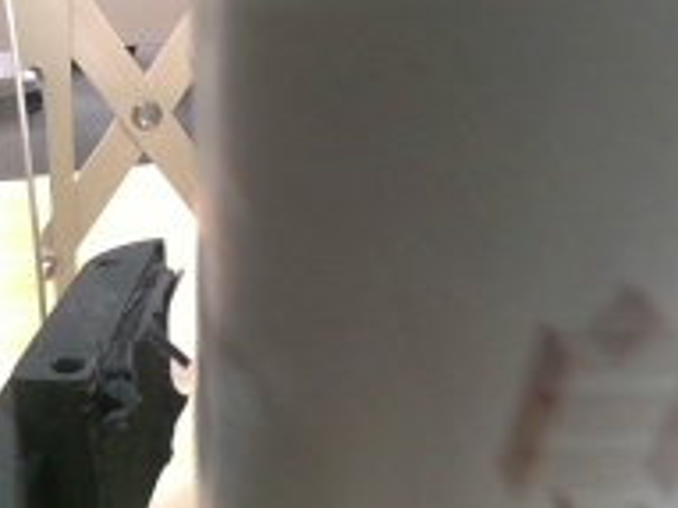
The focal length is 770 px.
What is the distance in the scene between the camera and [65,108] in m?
0.224

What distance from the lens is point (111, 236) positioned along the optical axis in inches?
14.21

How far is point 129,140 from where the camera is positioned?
24.1cm

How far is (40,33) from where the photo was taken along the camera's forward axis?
20.8cm
